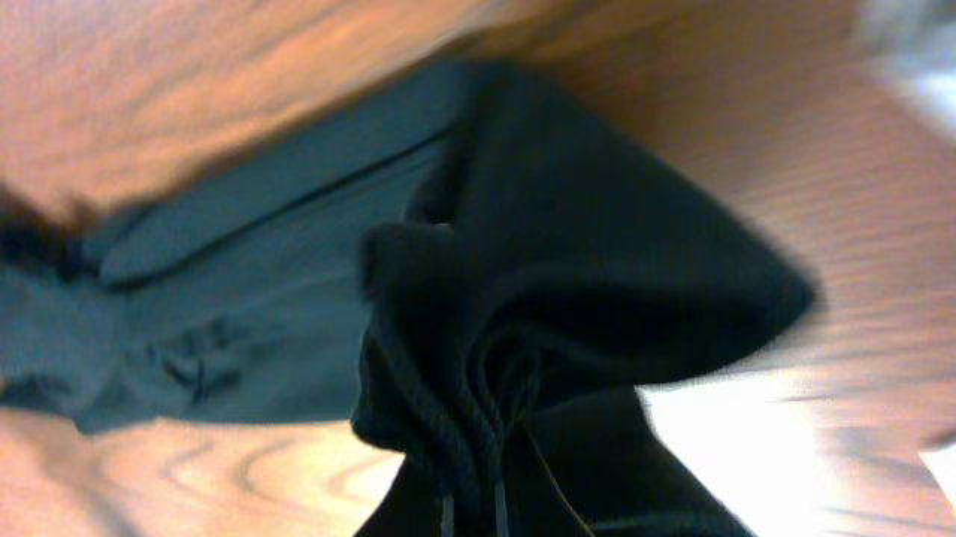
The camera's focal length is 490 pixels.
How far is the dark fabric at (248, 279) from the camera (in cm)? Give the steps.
Actual size ≈ 16.2 cm
Endpoints: (210, 178), (302, 420)
Apparent size = √((302 − 210)² + (420 − 178)²) = 259 px
Distance from the camera = focal length × actual size ÷ apparent size = 490 × 16.2 ÷ 259 = 30.6 cm
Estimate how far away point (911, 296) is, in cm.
17.6
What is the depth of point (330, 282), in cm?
25.6
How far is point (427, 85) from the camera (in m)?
0.20
